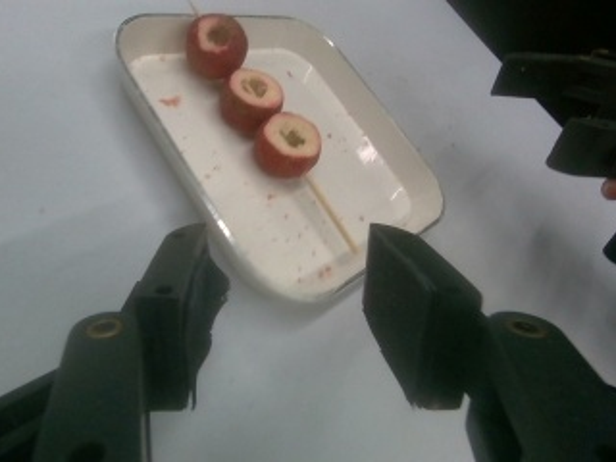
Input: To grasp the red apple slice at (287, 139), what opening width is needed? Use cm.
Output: Roughly 3 cm.
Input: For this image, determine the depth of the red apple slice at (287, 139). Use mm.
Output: Maybe 190 mm.
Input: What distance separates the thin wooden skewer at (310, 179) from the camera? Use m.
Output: Approximately 0.21 m.
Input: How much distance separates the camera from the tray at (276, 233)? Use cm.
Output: Around 19 cm.
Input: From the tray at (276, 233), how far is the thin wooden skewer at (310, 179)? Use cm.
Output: Roughly 4 cm.
